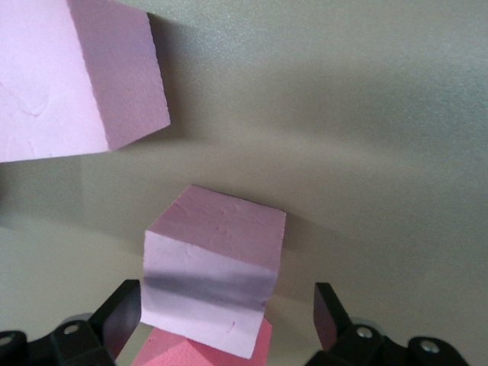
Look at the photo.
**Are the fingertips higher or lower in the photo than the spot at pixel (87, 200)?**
In the photo, the fingertips appear lower than the spot at pixel (87, 200).

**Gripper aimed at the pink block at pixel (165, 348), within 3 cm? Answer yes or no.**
No

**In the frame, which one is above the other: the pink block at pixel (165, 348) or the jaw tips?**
In the frame, the jaw tips are above the pink block at pixel (165, 348).

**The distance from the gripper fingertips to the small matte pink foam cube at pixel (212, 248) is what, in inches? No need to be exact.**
Right now, the small matte pink foam cube at pixel (212, 248) is 2 in from the gripper tips.

